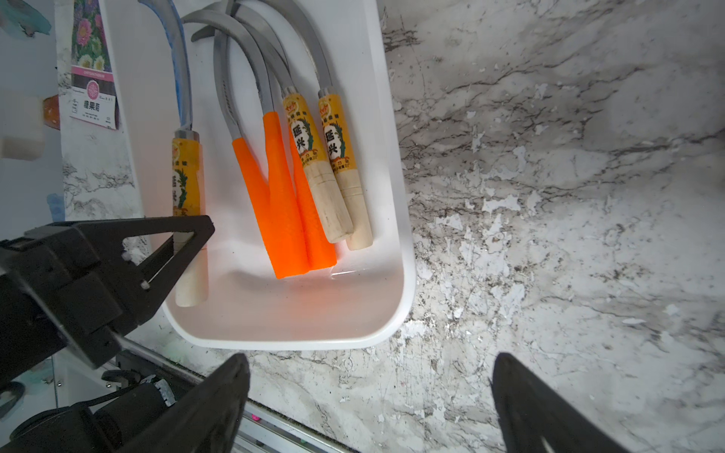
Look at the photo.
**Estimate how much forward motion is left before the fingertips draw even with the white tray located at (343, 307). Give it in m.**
0.103 m

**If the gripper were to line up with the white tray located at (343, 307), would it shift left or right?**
left

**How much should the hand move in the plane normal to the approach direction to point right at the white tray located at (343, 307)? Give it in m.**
0.019 m to the left / 0.069 m down

